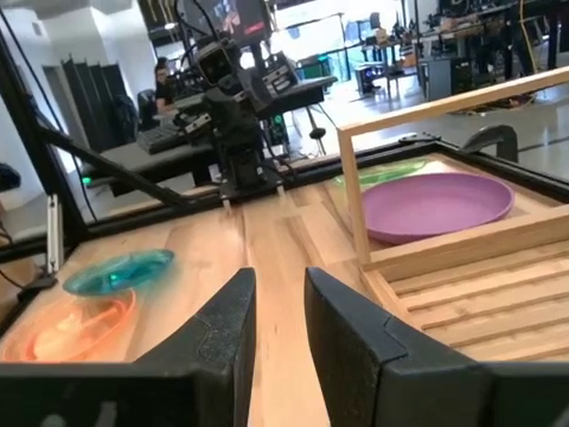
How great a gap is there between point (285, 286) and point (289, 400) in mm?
160

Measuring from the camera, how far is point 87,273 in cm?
54.8

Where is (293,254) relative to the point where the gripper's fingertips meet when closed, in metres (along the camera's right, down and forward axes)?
(0.010, 0.035, 0.401)

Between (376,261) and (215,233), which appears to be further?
(215,233)

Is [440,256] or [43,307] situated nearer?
[440,256]

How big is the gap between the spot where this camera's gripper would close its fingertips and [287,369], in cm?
24.3

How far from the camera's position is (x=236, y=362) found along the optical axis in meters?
0.06

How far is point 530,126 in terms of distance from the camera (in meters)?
3.55

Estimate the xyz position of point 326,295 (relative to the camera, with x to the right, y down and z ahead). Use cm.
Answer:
(0.9, 1.9, 8.8)

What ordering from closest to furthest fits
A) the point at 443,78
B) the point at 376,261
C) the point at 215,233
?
the point at 376,261, the point at 215,233, the point at 443,78

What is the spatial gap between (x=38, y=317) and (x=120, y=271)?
12.1 cm

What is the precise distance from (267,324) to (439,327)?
0.16m

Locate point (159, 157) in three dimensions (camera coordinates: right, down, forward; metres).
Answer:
(-0.354, -0.159, 1.059)

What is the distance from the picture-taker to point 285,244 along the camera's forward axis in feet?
1.76

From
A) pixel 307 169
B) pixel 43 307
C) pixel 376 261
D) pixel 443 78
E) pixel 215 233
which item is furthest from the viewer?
pixel 443 78

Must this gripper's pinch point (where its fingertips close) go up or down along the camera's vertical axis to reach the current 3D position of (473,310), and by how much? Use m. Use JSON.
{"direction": "down", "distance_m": 0.063}

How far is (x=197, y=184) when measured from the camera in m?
1.06

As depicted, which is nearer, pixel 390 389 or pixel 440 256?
pixel 390 389

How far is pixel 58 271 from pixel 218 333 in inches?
26.72

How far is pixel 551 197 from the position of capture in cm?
50.4

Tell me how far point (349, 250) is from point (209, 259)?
19.8 centimetres

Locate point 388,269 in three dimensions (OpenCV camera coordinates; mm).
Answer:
(106, 58, 406)

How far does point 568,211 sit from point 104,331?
0.52 metres

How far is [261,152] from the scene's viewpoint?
746 mm

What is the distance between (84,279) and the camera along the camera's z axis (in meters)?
0.53

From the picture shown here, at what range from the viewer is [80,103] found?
3.07m

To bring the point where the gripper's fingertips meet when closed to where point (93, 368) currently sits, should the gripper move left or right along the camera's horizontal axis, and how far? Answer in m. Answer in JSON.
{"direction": "left", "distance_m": 0.018}
